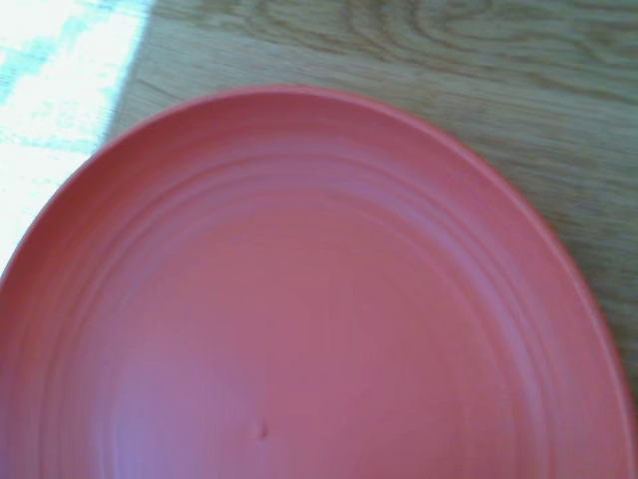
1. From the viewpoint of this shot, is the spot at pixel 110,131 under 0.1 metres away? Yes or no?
No
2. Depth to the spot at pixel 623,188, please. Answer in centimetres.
16.8 centimetres
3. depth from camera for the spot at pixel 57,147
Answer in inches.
9.7 inches
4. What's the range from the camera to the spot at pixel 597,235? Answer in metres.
0.169 metres
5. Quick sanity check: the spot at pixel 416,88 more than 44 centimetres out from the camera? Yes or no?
No
